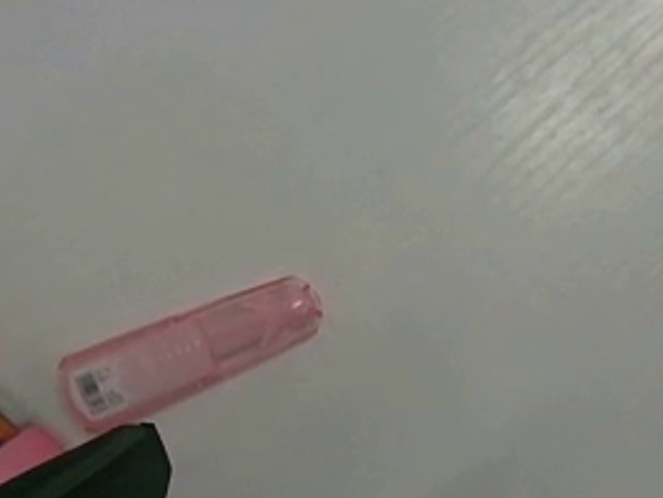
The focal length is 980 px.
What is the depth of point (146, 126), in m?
0.31
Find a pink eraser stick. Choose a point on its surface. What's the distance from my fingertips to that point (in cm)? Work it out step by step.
Where the fingertips would meet: at (435, 451), depth ≈ 14.9 cm
Pink eraser stick: at (173, 359), depth ≈ 30.3 cm
Forward = object depth - fingertip depth = 30.3 - 14.9 = 15.4 cm
Right of the fingertips ≈ -8.8 cm
Down from the fingertips ≈ -0.9 cm
Distance = sqrt(forward^2 + right^2 + down^2) = sqrt(15.4^2 + (-8.8)^2 + (-0.9)^2) = 17.8 cm
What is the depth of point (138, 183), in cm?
31.0
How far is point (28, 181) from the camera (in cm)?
31.0
